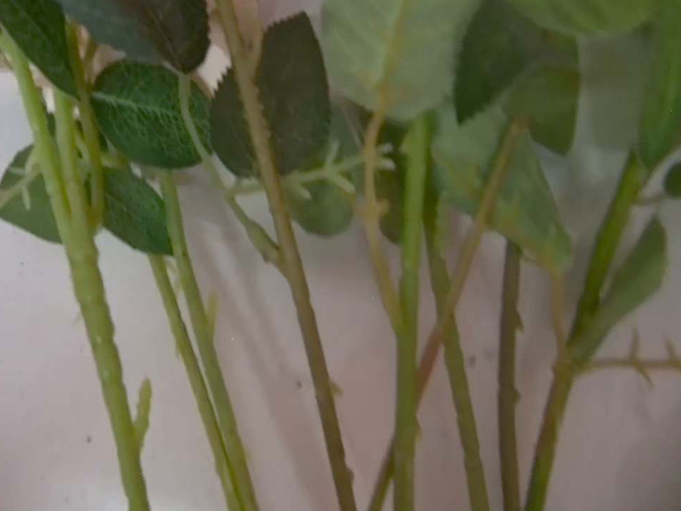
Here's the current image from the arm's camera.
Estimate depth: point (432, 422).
about 0.146 meters
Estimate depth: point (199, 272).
about 0.156 meters
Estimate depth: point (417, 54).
about 0.124 meters
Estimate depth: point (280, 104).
about 0.126 meters
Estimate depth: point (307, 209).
about 0.126 meters
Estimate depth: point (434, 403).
about 0.148 meters
